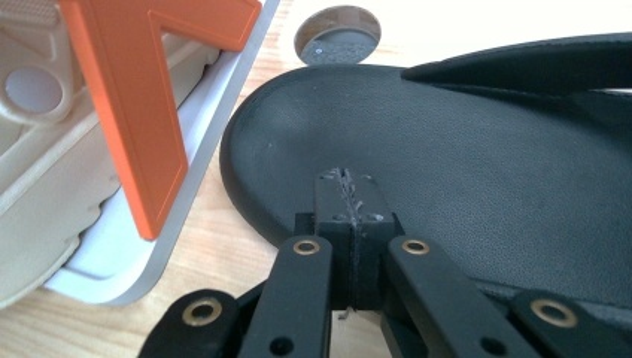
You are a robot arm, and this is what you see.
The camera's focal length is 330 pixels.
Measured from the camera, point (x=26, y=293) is 137 millimetres away.
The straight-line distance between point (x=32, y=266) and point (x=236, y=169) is 91 millimetres.
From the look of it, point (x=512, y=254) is 97 millimetres from the camera.
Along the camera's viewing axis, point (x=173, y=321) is 55 millimetres out.
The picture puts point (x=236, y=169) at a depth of 143 millimetres.
